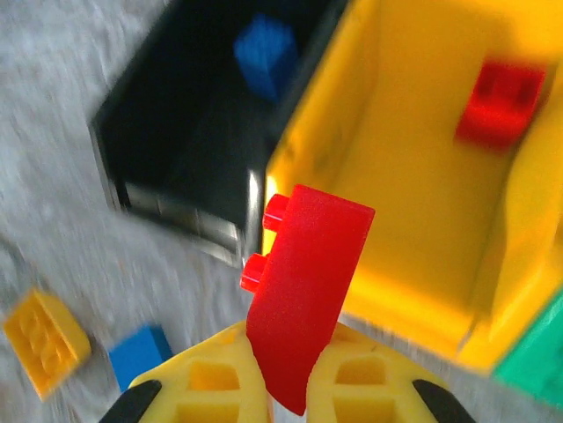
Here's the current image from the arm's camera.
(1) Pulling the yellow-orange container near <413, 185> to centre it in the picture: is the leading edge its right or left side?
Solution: Left
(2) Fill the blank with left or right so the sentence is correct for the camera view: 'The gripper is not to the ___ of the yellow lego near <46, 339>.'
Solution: Left
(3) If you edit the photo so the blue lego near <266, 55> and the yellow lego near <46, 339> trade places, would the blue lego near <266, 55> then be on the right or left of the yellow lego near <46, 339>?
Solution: Left
